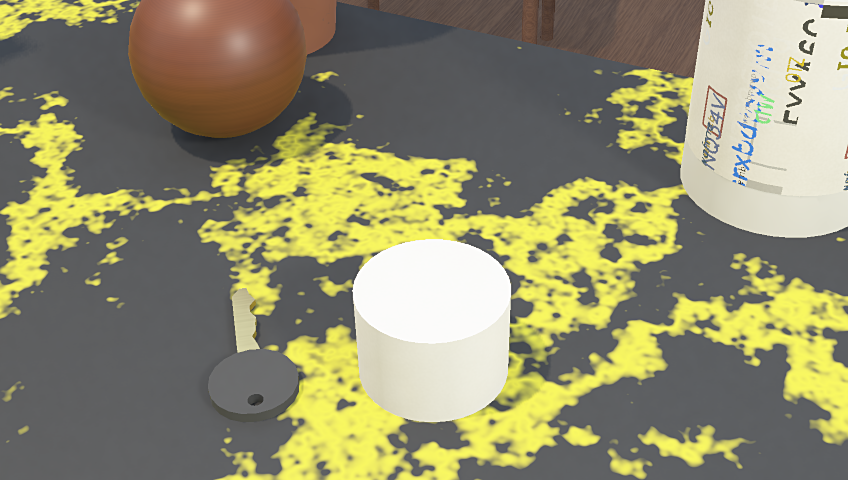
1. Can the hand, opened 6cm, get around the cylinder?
Yep
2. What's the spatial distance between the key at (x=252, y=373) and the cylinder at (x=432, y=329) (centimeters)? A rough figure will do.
Approx. 5cm
